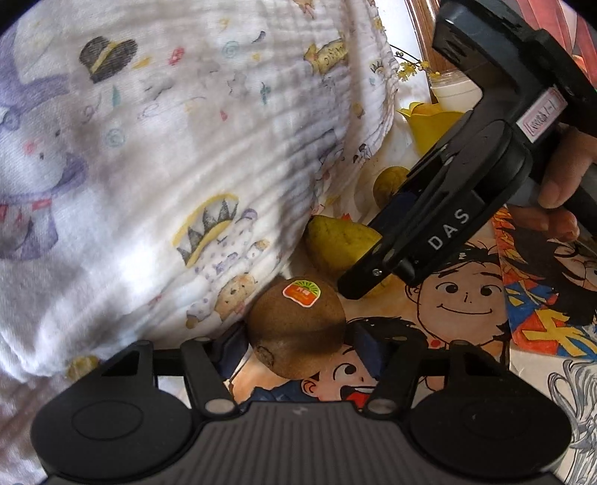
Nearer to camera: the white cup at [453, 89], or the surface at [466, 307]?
The surface at [466, 307].
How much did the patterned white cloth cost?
The photo doesn't show the cloth's price, so I can't tell.
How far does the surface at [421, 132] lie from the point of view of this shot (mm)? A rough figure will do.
About 349 mm.
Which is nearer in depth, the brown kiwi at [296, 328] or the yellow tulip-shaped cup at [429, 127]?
The brown kiwi.
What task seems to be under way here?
Picking up fruit with grippers
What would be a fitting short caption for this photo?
Two grippers among fruit and cartoon prints
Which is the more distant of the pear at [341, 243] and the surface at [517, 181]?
The pear at [341, 243].
